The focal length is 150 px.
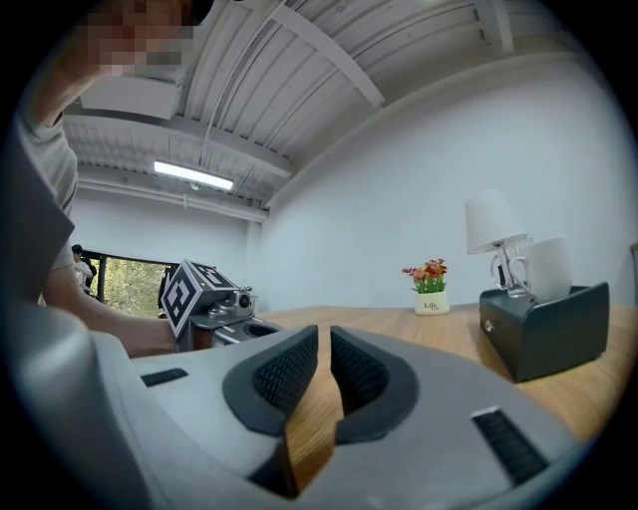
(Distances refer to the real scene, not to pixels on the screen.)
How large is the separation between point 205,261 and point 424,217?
3.783 metres

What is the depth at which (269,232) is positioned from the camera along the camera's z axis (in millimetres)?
2900

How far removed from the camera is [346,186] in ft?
5.066

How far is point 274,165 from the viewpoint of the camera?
6.907 ft

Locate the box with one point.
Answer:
[547, 330]

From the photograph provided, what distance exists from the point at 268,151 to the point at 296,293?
2238 millimetres

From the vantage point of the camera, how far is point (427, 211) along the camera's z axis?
95.0 cm

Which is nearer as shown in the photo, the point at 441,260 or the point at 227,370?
the point at 227,370

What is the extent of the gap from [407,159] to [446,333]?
1355 mm

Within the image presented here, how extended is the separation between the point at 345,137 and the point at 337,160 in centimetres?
29.9

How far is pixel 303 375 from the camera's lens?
78mm

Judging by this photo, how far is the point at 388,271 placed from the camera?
1.155 meters

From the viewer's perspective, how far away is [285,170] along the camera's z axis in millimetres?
2238

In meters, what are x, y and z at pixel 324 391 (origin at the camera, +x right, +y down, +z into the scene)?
(0.005, 0.167, 0.143)

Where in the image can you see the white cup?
(548, 268)

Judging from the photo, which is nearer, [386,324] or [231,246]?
[386,324]

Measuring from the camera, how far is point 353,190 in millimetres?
1474

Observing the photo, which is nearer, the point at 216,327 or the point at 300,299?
the point at 216,327

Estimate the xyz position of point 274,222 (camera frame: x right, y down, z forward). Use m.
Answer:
(-0.873, -0.608, 2.782)
